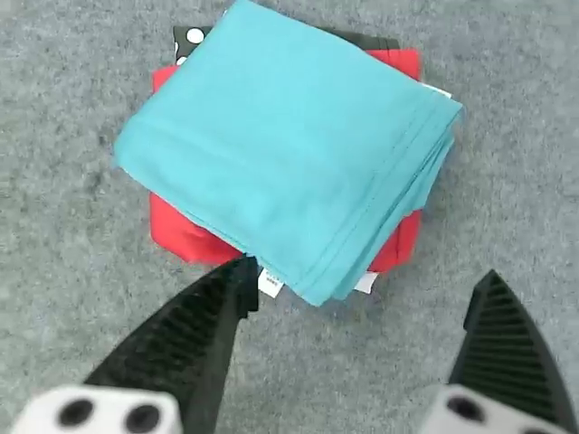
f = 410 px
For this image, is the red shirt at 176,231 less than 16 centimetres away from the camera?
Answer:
no
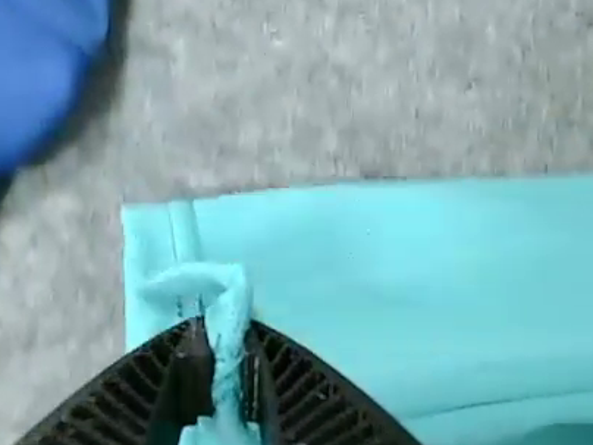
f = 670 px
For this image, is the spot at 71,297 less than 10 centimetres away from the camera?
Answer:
no
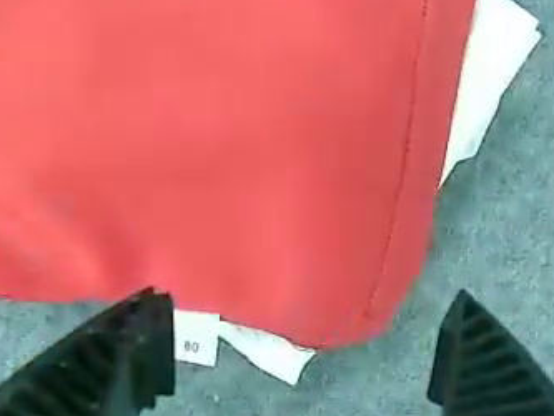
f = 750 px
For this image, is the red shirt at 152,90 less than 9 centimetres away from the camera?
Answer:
no
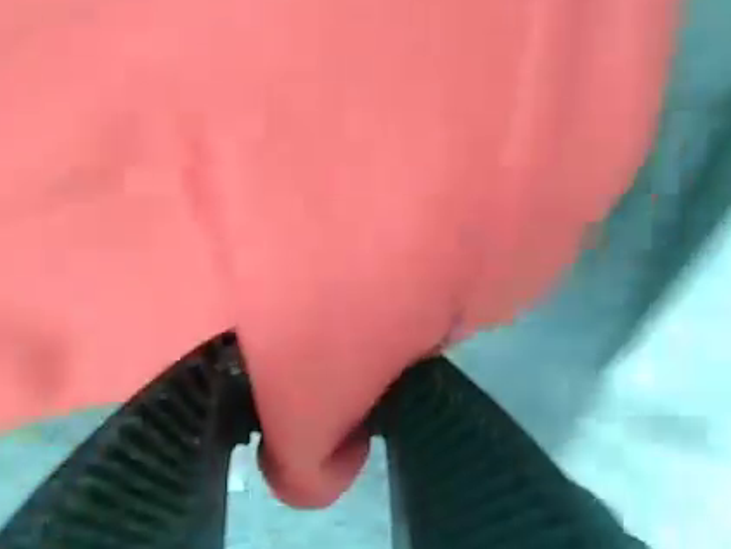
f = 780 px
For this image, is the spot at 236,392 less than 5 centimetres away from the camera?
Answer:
no
